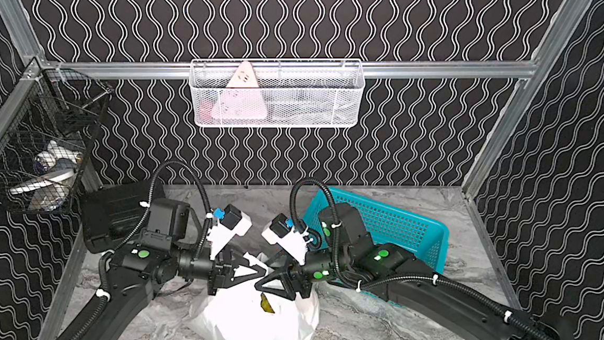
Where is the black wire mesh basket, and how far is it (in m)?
(36, 157), 0.858 m
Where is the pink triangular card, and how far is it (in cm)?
(242, 98), 90.5 cm
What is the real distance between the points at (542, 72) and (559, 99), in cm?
9.0
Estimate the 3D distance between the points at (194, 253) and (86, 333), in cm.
23.2
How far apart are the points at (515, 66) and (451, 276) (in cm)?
53.7
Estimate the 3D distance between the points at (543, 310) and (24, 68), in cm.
133.8
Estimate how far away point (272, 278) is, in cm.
70.0
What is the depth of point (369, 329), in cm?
94.4
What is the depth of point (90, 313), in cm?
49.5
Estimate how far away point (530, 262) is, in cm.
98.5
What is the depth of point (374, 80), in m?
1.006
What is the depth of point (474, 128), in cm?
110.3
